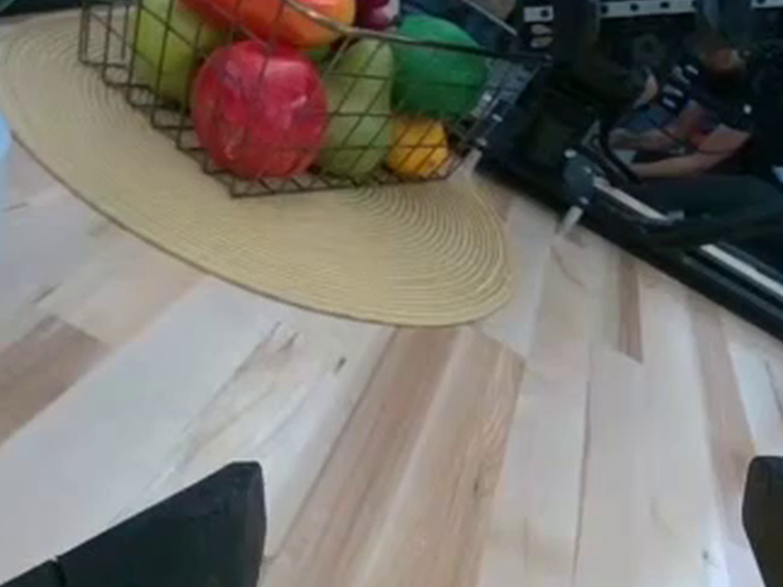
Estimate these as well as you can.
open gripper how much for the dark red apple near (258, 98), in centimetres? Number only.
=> 7.9
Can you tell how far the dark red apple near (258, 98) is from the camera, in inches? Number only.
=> 17.8
